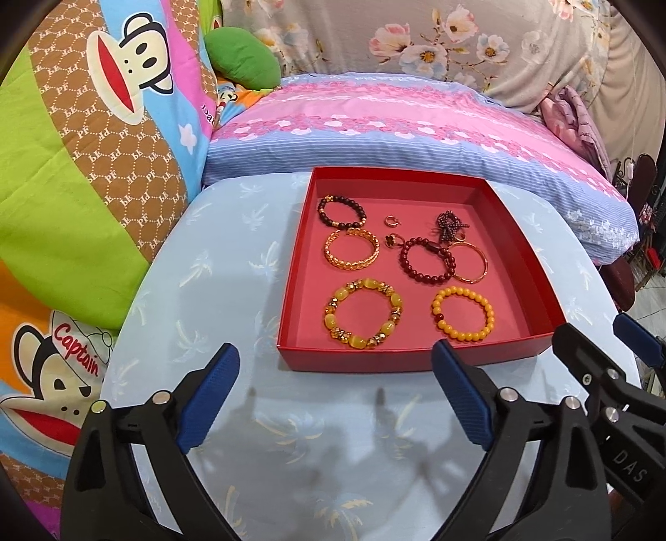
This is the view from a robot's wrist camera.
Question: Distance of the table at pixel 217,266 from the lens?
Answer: Close to 27.2 cm.

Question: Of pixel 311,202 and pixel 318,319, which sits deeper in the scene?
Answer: Pixel 311,202 is more distant.

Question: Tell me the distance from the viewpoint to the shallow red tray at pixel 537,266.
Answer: Roughly 19.9 cm from the viewpoint.

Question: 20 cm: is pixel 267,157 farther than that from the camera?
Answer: Yes

